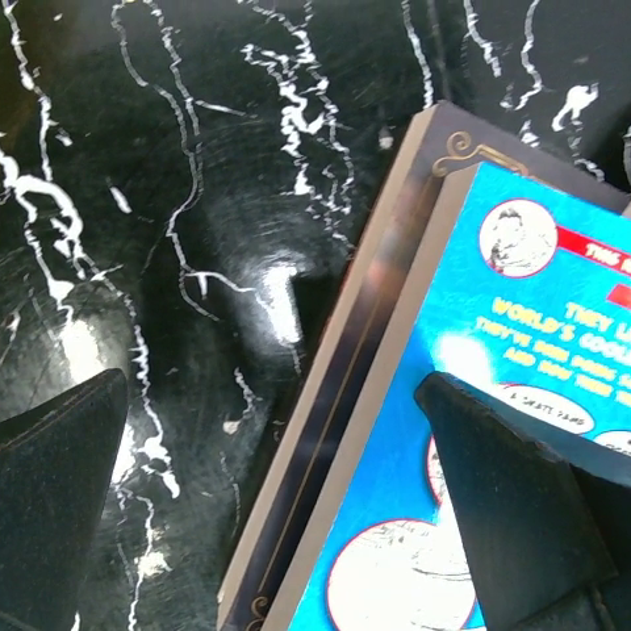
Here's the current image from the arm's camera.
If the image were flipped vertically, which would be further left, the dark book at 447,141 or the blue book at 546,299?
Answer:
The dark book.
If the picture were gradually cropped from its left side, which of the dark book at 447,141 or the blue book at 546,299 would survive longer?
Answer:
The blue book.
